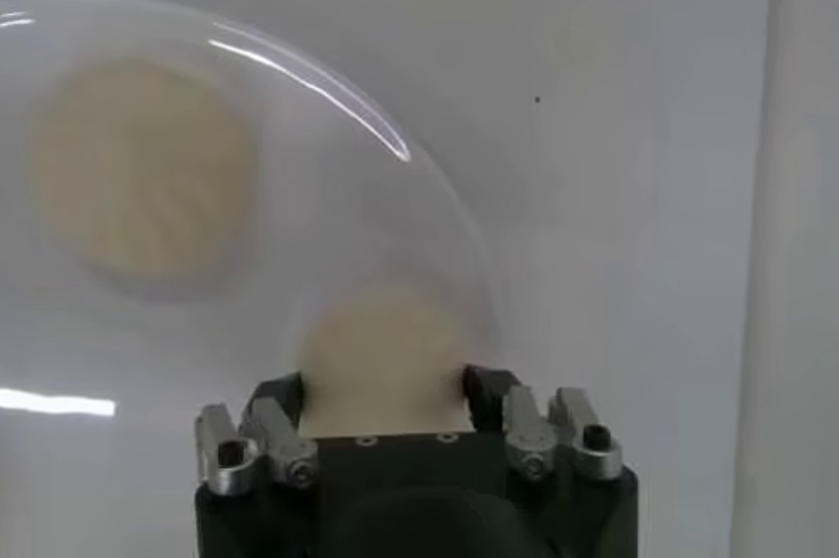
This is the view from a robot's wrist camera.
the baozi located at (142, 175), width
3.8 inches
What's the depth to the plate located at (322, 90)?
9.6 inches
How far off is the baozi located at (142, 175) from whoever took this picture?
9.6 inches
